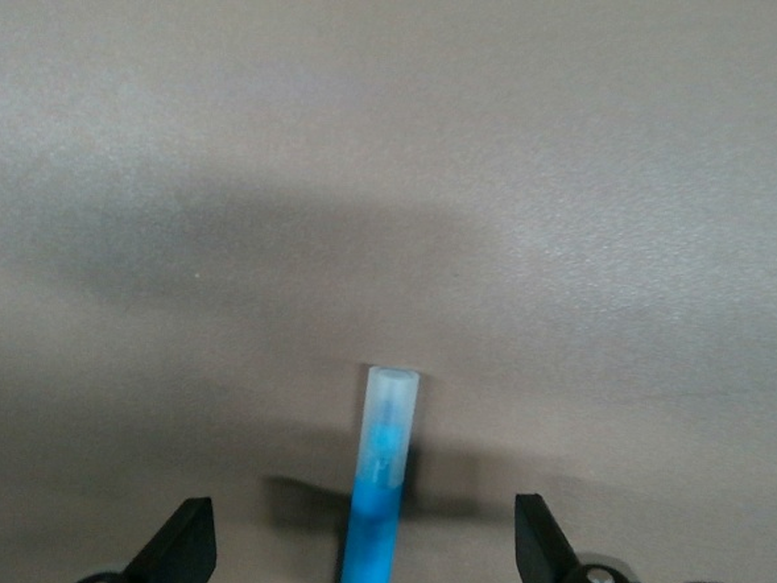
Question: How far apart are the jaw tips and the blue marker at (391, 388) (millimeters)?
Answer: 41 millimeters, roughly.

